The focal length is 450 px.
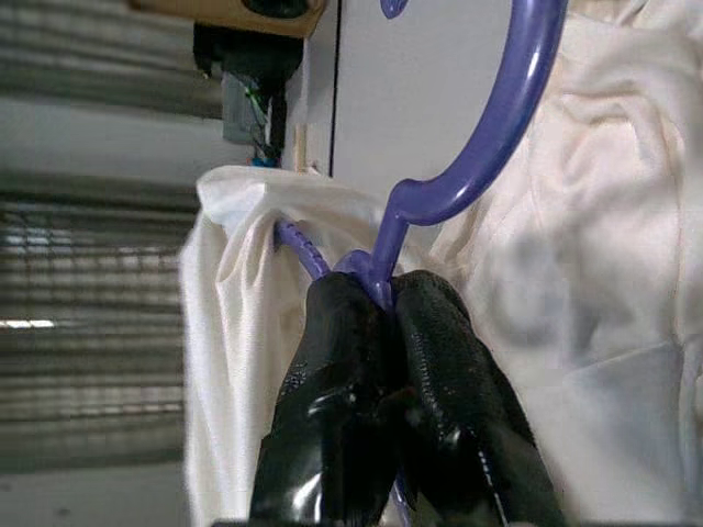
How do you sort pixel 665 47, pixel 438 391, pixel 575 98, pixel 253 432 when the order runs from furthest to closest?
pixel 575 98, pixel 665 47, pixel 253 432, pixel 438 391

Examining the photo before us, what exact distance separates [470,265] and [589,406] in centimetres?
12.0

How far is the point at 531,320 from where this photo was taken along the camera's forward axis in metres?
0.216

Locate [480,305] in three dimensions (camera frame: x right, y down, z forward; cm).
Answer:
(7.6, 2.6, 26.1)

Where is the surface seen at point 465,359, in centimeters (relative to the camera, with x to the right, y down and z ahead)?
(1.7, 1.4, 6.5)

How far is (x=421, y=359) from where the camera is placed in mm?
66

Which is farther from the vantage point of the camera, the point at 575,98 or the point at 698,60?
the point at 575,98

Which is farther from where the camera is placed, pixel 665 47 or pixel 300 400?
pixel 665 47

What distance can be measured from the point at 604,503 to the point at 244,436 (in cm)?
14.3

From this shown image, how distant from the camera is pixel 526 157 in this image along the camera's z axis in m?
0.235

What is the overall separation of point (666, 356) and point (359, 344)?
0.134 meters

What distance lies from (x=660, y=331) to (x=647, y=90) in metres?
0.091

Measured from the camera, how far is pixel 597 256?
0.184m

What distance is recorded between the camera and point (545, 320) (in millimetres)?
206

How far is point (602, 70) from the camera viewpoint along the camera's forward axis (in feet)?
0.617

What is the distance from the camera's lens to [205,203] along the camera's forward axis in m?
0.197

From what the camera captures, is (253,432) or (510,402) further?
(253,432)

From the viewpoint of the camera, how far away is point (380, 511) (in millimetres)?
61

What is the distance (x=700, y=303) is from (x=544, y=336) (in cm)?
7.0

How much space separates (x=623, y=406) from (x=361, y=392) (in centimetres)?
14.7

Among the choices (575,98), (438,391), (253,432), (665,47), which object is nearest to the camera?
(438,391)

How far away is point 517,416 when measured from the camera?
62 millimetres

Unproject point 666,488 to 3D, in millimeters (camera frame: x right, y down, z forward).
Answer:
(107, 77, 151)
